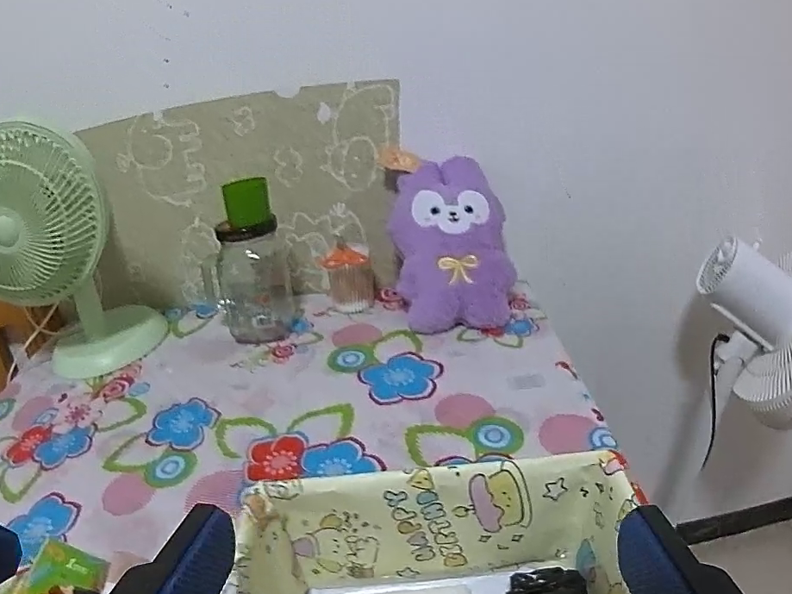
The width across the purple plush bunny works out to 5 inches.
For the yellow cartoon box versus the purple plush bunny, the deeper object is the purple plush bunny.
